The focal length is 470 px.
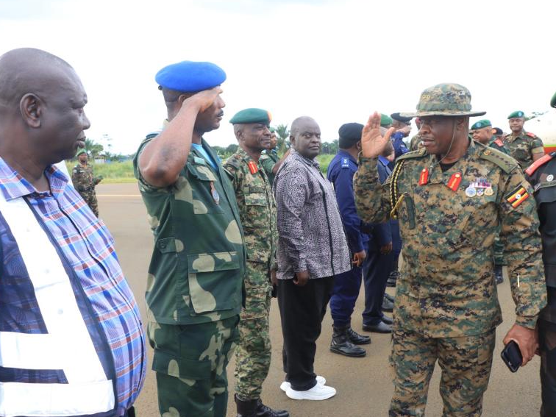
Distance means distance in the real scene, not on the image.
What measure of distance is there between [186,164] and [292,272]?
1629 mm

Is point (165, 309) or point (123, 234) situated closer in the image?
point (165, 309)

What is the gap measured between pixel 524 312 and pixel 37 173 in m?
2.31

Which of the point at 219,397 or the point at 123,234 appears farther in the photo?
the point at 123,234

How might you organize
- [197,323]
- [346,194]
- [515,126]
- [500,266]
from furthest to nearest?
[515,126] → [500,266] → [346,194] → [197,323]

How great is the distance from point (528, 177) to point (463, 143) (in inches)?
18.4

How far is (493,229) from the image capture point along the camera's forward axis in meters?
2.54

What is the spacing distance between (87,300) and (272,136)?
2.72 metres

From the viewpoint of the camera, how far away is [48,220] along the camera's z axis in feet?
4.49

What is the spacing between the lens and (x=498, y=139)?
10.5 meters

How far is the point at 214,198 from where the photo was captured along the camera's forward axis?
2215 mm

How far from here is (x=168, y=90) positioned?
2240mm

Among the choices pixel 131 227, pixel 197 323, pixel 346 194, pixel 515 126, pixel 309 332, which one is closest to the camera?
pixel 197 323

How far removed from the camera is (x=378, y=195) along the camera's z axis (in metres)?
2.88

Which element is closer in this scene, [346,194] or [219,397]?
[219,397]

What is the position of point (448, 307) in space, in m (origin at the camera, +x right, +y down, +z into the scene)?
(0.91, 0.53, 2.53)

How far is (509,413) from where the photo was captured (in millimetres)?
3327

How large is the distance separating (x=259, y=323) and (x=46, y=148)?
2.01m

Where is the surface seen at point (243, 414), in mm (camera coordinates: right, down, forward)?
(-227, 1368, 3134)

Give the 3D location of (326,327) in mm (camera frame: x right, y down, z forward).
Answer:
(519, 1285, 5098)

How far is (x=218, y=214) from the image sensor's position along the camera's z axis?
2211 millimetres

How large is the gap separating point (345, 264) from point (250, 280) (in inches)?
37.5

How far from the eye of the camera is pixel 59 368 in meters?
1.26
